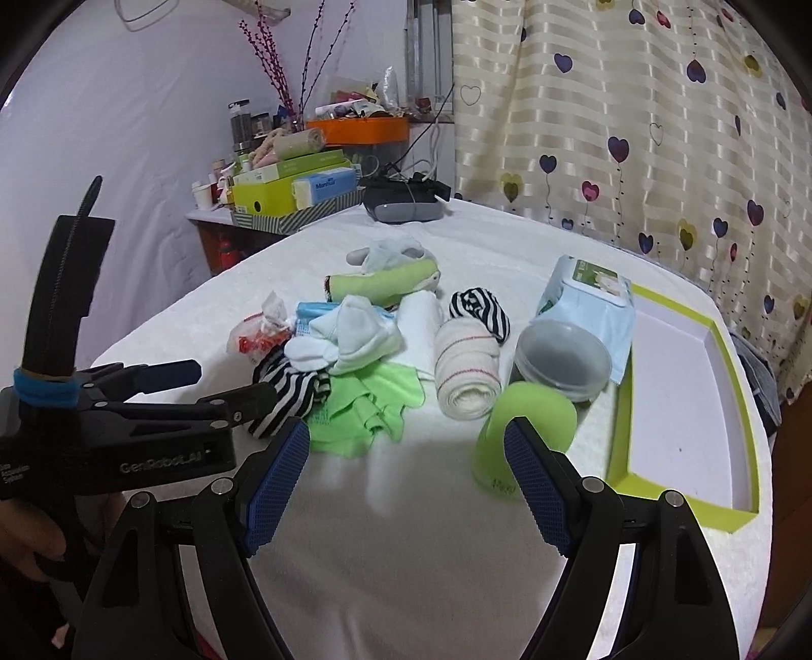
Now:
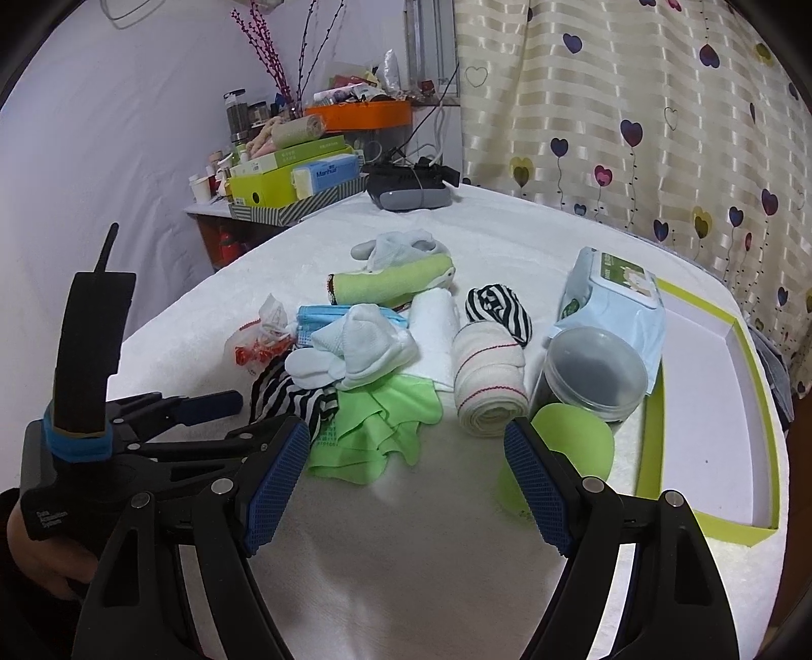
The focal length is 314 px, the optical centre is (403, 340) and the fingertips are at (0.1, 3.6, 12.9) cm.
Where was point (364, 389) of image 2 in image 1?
[354, 375]
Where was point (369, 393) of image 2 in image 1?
[359, 379]
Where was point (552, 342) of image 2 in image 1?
[522, 333]
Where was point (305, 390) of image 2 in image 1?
[301, 372]
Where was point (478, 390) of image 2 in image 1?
[455, 372]
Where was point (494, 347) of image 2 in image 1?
[471, 338]
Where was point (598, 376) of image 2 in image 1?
[566, 363]
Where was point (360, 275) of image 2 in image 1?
[354, 277]
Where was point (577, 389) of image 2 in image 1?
[546, 373]
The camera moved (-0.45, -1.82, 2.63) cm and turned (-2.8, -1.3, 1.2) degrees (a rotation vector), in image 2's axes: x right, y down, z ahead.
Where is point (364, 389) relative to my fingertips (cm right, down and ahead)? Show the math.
Match in image 1: (354, 375)
Lens distortion: small
Without the rotation = (354, 375) rotated by (2.8, 1.3, -1.2) degrees = (362, 360)
Disparity in y = 360 - 389 = -29 px
Pixels from centre = 360 - 340 = 20 px
Depth = (focal length × move down - pixels from centre × move ahead) / disparity = (314 × (-1.82) - 20 × 2.63) / (-29) = (-571.48 - 52.6) / (-29) = -624.08 / (-29) = 21.5 cm
Right of the camera = (x - centre x) × depth / focal length = (364 - 403) × 21.5 / 314 = -2.7 cm
Down from the camera = (y - centre y) × depth / focal length = (389 - 340) × 21.5 / 314 = 3.4 cm
From the fingertips = (right, down, depth) - fingertips = (-2.7, 3.4, 21.5) - (0.1, 3.6, 12.9) = (-2.8, -0.2, 8.6) cm
Would closing now pinch that exact spot? no
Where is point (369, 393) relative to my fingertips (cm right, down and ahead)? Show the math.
Match in image 1: (359, 379)
Lens distortion: small
Without the rotation = (359, 379) rotated by (2.8, 1.3, -1.2) degrees = (367, 364)
Disparity in y = 364 - 393 = -29 px
Pixels from centre = 364 - 340 = 24 px
Depth = (focal length × move down - pixels from centre × move ahead) / disparity = (314 × (-1.82) - 24 × 2.63) / (-29) = (-571.48 - 63.12) / (-29) = -634.6 / (-29) = 21.9 cm
Right of the camera = (x - centre x) × depth / focal length = (369 - 403) × 21.9 / 314 = -2.4 cm
Down from the camera = (y - centre y) × depth / focal length = (393 - 340) × 21.9 / 314 = 3.7 cm
From the fingertips = (right, down, depth) - fingertips = (-2.4, 3.7, 21.9) - (0.1, 3.6, 12.9) = (-2.5, 0.1, 9.0) cm
Would closing now pinch that exact spot? no
